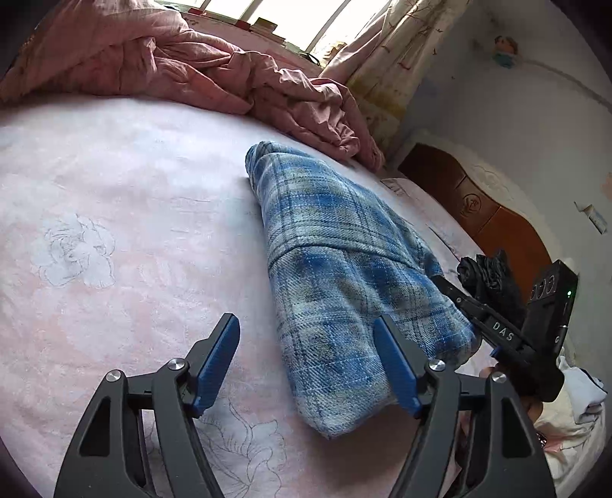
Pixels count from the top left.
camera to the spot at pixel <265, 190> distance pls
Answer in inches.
7.2 in
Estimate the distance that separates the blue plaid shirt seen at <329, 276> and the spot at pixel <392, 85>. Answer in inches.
57.8 in
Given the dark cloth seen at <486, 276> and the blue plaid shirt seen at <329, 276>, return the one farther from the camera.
the dark cloth
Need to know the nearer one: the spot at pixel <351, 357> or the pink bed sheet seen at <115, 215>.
the spot at pixel <351, 357>
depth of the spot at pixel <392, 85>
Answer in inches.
41.4 in
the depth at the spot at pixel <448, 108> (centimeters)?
125.7 cm
